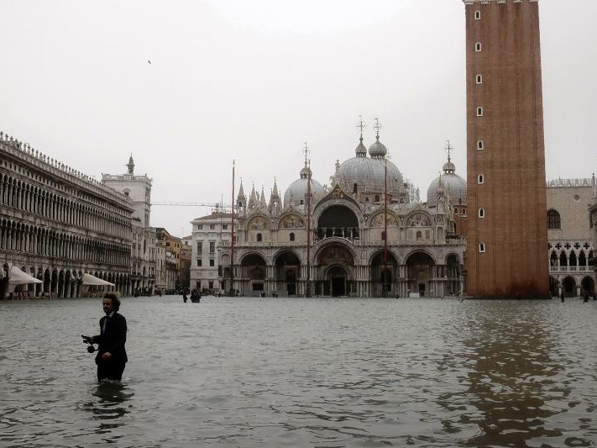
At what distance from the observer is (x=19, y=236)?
179 ft

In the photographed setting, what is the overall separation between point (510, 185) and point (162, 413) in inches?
2237

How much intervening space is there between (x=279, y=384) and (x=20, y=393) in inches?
131

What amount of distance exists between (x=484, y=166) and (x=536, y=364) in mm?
51413

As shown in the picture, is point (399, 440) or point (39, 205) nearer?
point (399, 440)

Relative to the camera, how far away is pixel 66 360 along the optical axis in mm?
12970

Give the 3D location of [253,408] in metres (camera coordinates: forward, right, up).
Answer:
(8.35, -0.50, -2.08)

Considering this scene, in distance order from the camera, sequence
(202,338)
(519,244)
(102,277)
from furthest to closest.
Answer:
(102,277), (519,244), (202,338)

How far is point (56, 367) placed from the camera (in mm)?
11912

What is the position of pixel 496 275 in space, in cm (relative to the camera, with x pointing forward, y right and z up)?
(6114, 1656, -428)

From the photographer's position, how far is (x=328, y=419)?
7.64m

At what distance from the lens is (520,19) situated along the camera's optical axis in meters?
62.4

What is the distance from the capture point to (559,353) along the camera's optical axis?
14002mm

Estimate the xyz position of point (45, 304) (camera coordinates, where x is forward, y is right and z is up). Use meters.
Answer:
(42.66, -14.56, -4.65)

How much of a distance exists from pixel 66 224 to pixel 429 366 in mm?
56853

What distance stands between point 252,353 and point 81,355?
318 centimetres

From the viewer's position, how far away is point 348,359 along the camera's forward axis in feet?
42.9

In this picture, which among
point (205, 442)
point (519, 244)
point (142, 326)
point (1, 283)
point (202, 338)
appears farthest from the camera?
point (519, 244)

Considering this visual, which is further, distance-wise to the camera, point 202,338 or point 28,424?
point 202,338

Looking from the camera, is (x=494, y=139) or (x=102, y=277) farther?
(x=102, y=277)

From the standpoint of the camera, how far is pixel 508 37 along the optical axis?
6239 cm

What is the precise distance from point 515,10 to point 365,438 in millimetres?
61883

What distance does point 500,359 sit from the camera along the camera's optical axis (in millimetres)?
12865
